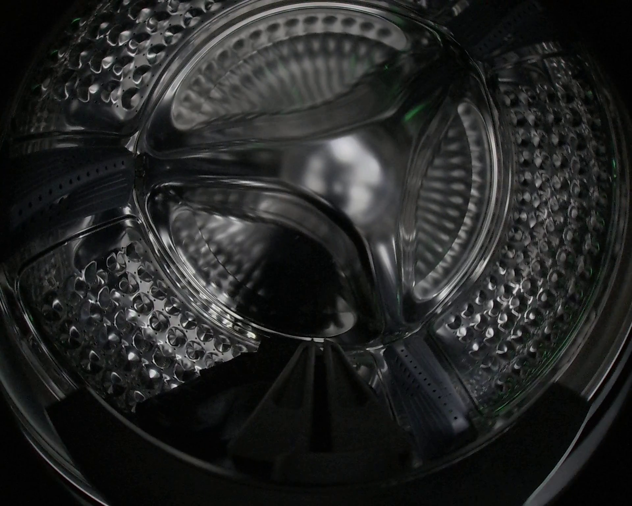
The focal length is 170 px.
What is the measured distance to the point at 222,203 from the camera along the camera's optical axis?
0.566 ft

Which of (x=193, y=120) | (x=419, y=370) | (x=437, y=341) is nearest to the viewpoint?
(x=193, y=120)

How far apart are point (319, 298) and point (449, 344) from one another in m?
0.205

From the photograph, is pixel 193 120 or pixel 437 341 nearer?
pixel 193 120

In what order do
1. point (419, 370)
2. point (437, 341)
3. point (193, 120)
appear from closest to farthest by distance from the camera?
point (193, 120), point (419, 370), point (437, 341)

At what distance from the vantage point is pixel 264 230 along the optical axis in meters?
0.186

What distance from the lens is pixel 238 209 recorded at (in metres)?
0.175

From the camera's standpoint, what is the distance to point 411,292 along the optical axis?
0.734 feet

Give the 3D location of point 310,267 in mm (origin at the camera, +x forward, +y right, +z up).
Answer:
(204, -6, -17)

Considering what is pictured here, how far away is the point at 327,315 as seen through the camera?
238 mm

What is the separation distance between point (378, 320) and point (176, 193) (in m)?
0.327

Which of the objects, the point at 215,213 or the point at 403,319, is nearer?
the point at 215,213

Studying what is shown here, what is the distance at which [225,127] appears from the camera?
14.0cm

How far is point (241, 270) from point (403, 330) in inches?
10.02

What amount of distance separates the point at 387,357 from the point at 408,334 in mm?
52

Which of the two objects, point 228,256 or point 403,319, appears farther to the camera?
point 403,319

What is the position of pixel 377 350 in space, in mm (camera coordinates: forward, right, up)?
(242, 98, -156)

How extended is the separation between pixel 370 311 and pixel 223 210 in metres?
0.234

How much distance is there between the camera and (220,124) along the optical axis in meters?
0.140

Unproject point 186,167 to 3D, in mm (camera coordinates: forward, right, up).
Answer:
(153, -147, 97)

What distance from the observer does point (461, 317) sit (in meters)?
0.197

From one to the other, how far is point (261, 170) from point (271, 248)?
8.7 centimetres

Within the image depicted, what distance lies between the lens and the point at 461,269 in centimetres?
21.0
